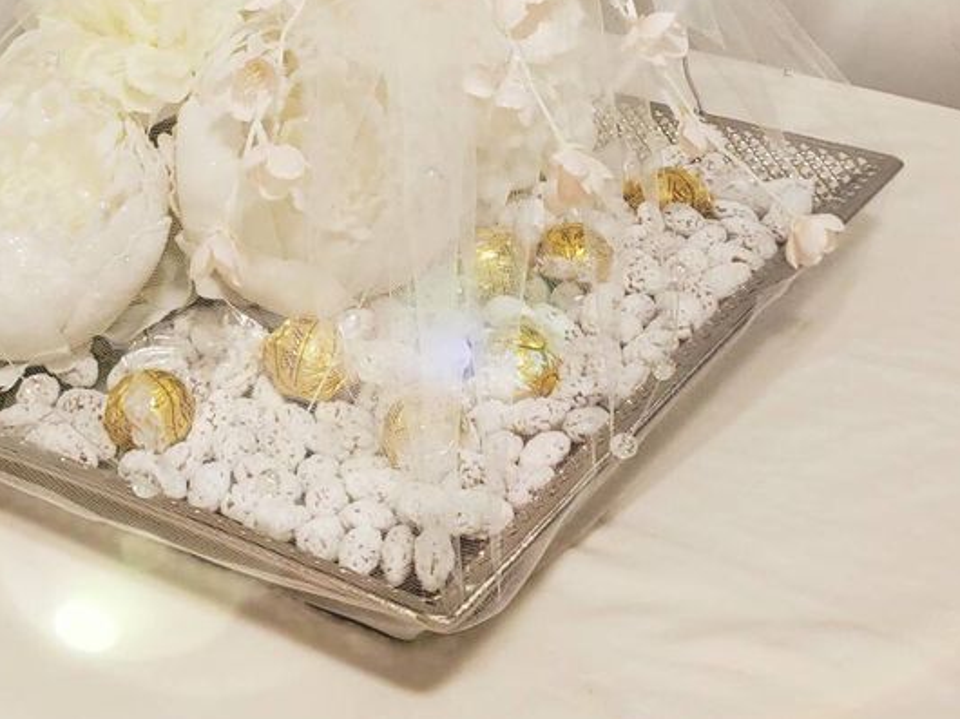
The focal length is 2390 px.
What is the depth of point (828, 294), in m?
0.986
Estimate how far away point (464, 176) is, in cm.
85.1
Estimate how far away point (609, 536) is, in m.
0.828
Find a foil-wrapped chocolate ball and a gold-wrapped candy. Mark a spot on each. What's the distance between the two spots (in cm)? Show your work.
Foil-wrapped chocolate ball: pixel (424, 433), depth ≈ 80.4 cm
Gold-wrapped candy: pixel (671, 189), depth ≈ 97.8 cm
Gap across the image ≈ 12.9 cm
Depth gap = 97.8 − 80.4 = 17.4 cm
Distance = √(gap across the image² + depth gap²) = √(12.9² + 17.4²) = 21.7 cm
